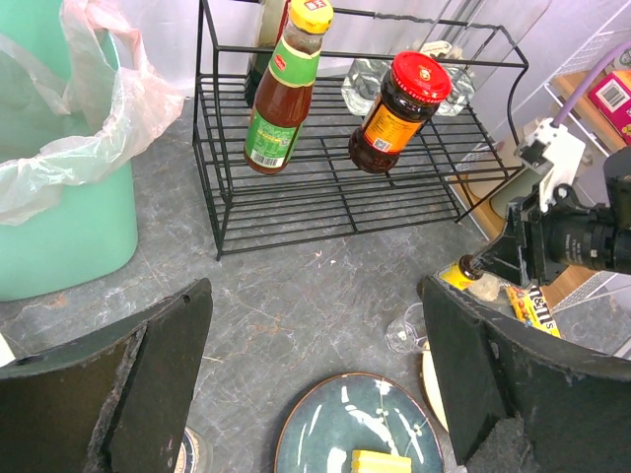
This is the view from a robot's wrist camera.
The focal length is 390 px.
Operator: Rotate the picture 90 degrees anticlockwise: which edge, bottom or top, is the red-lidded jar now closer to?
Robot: Top
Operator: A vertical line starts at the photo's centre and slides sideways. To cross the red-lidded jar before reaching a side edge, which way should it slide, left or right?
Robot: Right
